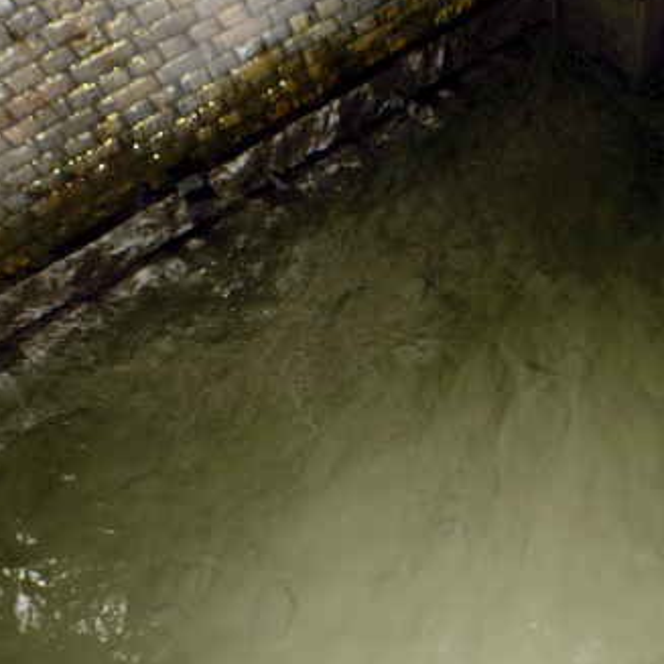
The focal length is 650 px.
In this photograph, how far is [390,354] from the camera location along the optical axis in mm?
3309

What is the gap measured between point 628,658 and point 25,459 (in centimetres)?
287

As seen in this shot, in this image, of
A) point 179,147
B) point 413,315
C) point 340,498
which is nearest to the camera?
point 340,498

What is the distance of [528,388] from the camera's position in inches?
121

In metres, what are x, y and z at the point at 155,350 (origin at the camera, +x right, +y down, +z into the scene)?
(-0.90, 0.10, 3.66)

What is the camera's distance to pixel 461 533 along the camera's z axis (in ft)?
9.14

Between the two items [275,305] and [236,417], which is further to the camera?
[275,305]

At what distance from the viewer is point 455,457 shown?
3016 millimetres

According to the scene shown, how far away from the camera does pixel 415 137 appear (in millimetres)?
3747

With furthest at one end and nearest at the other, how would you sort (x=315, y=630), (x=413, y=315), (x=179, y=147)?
(x=179, y=147)
(x=413, y=315)
(x=315, y=630)

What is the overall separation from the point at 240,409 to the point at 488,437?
4.16ft

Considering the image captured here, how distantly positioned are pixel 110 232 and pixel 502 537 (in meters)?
2.50

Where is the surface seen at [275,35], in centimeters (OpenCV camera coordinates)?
(-26, -149, 339)

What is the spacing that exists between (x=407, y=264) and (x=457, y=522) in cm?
143

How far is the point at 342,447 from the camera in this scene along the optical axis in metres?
3.26

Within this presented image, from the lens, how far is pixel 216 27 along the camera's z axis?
3.25 metres

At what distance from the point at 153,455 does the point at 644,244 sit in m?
2.76

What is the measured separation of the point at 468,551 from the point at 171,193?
237 cm

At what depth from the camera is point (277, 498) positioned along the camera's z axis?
127 inches

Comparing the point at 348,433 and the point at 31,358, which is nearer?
the point at 348,433

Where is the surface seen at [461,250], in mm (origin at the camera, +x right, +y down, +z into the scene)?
(725, -443, 3491)

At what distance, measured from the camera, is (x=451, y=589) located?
2.70 meters
